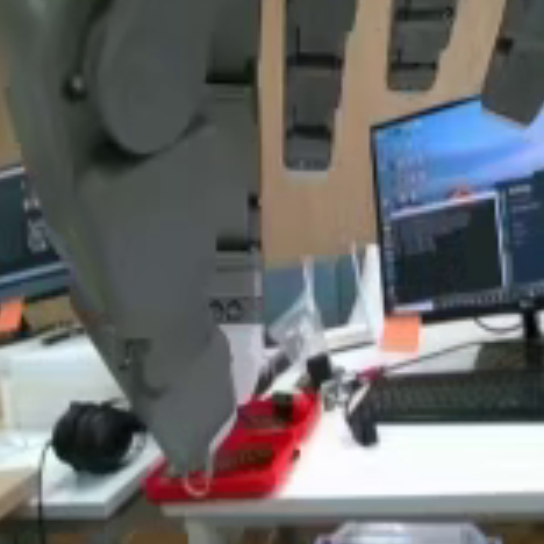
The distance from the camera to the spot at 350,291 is 239.8 cm.
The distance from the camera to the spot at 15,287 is 155.3 cm.
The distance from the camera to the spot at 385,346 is 92.8 cm.
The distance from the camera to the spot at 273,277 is 261.3 cm.
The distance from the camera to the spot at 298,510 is 62.6 cm.
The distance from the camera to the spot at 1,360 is 120.9 cm.
